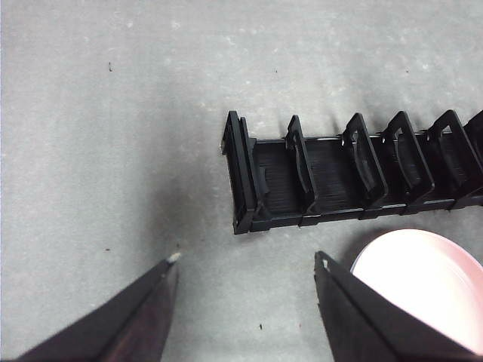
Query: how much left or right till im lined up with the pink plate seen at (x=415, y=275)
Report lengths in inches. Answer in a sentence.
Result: Taken left-right from the claw, the pink plate seen at (x=415, y=275) is located 8 inches to the right.
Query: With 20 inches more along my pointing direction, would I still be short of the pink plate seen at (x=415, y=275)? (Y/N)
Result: N.
